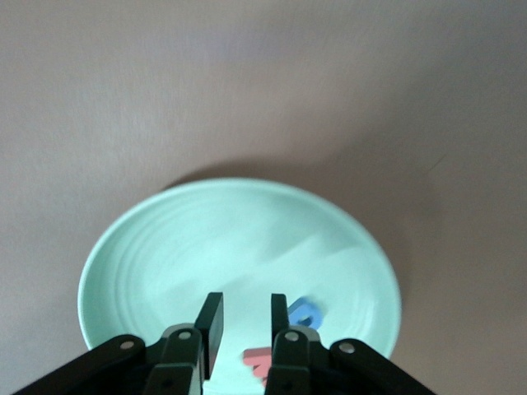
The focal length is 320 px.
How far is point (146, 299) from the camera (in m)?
0.22
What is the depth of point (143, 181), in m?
0.19
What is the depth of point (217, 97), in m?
0.17
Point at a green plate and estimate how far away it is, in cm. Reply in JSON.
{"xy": [248, 239], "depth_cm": 20.2}
